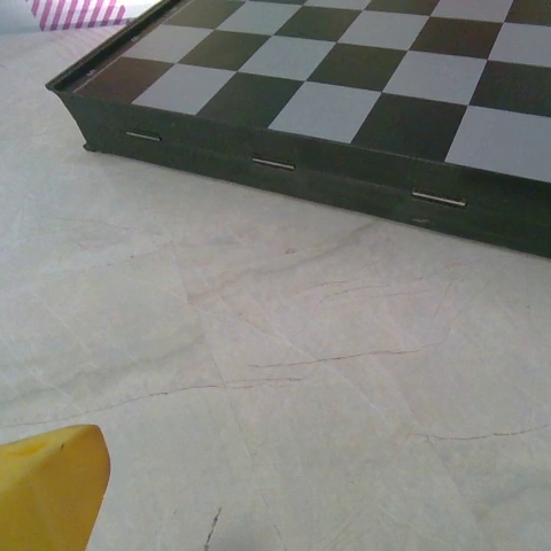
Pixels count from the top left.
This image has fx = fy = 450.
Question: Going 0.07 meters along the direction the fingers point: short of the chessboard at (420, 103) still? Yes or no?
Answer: Yes.

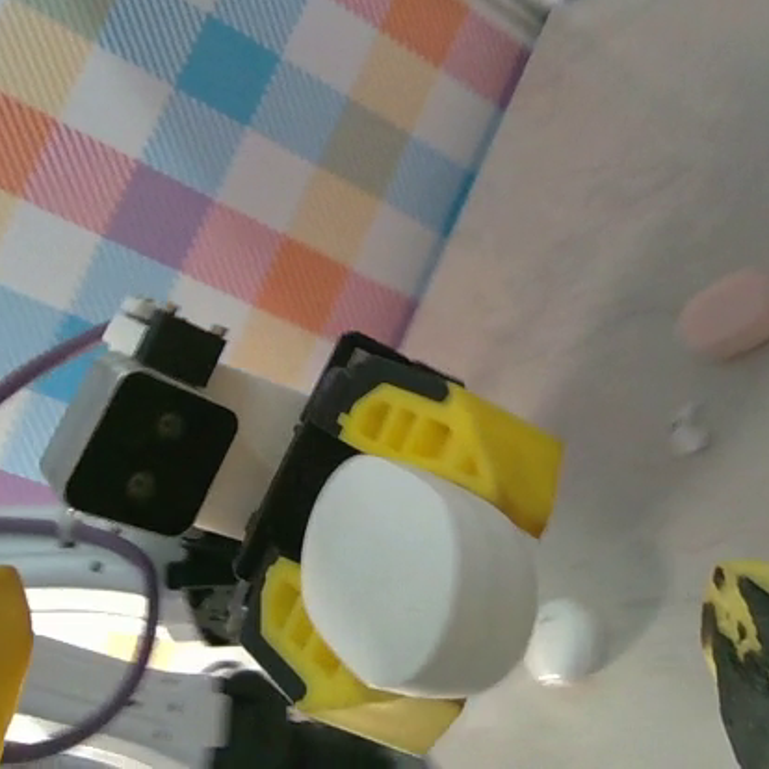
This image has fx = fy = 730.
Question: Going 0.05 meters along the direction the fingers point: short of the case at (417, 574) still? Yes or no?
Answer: No.

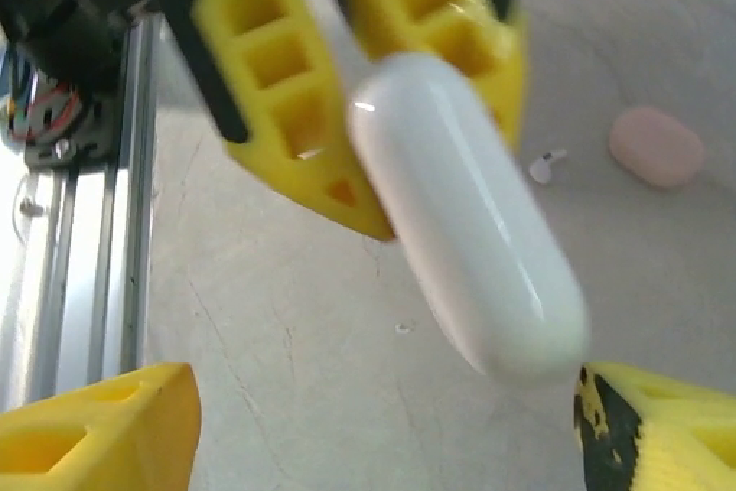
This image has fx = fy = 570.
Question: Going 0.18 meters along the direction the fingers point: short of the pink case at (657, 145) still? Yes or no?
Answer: Yes.

